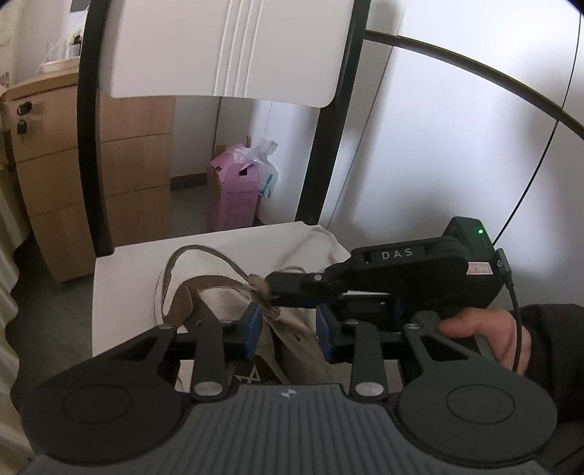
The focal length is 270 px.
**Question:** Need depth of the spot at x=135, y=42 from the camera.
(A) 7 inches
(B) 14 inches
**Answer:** (A) 7 inches

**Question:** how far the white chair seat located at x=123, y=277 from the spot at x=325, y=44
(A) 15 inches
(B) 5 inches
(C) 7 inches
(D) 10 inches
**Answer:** (A) 15 inches

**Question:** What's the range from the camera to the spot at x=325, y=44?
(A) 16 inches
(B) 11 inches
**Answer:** (B) 11 inches

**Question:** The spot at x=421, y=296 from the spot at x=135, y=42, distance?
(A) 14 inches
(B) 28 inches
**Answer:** (A) 14 inches

